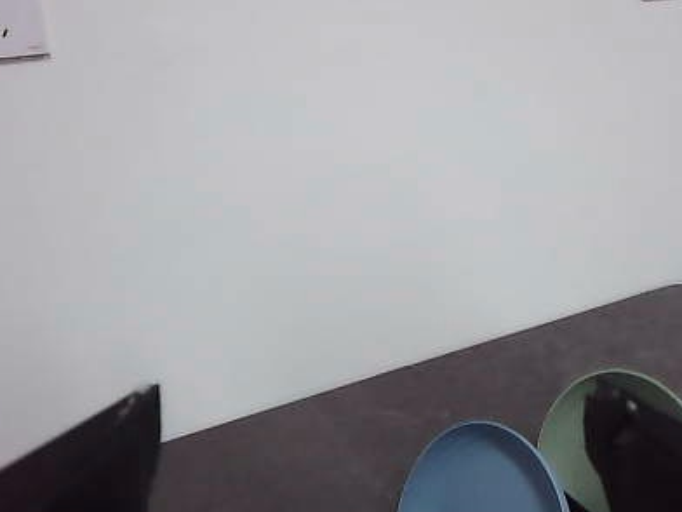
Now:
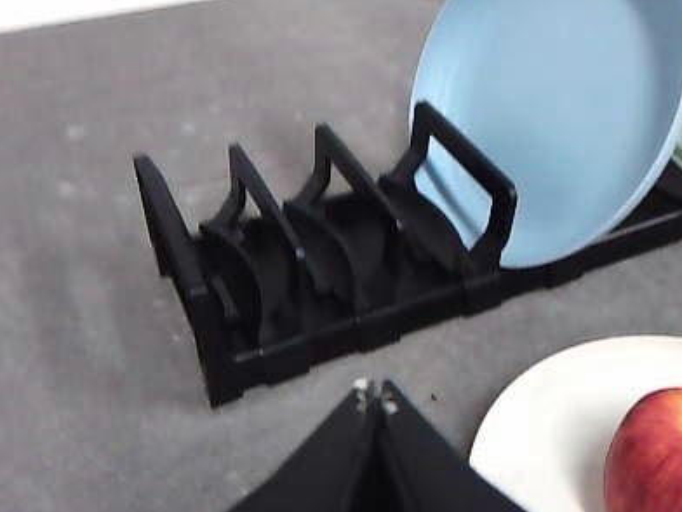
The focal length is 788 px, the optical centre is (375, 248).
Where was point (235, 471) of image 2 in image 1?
out of view
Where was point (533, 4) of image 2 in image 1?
[471, 475]
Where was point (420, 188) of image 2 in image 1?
out of view
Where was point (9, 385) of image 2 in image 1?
out of view
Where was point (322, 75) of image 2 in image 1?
[324, 495]
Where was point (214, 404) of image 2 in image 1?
out of view
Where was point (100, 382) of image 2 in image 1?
out of view
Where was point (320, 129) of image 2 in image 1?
out of view
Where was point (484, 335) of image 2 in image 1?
out of view
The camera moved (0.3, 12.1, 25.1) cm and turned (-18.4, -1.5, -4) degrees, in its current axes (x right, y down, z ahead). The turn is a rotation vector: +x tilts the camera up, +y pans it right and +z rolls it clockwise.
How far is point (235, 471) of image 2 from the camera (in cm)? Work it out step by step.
Same point in image 1: out of view, so can't triangulate
Depth by eye ≈ 36.5 cm
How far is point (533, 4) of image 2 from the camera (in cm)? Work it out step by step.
Same point in image 1: (471, 475)
Lens distortion: small
Corrected for the turn = (471, 475) rotated by (18.4, 1.5, 4) degrees = (481, 223)
Shift in y = 223 - 4 = 219 px
Pixels from centre = 223 - 248 = -25 px
Depth = (focal length × move down - pixels from centre × move ahead) / shift = (788 × 12.1 - (-25) × 25.1) / 219 = (9534.8 - (-627.5)) / 219 = 10162.3 / 219 = 46.4 cm
